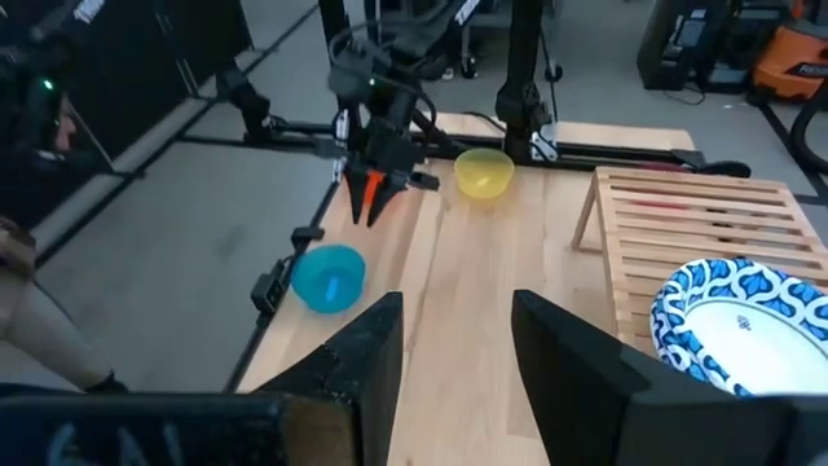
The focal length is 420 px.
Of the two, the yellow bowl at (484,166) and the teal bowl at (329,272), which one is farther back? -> My answer is the yellow bowl.
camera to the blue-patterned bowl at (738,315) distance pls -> Estimated at 41.2 centimeters.
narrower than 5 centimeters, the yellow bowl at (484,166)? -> no
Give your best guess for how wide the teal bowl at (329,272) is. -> Something like 11.3 centimeters.
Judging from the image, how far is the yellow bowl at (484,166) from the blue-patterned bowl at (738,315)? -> 51.5 centimeters or so.
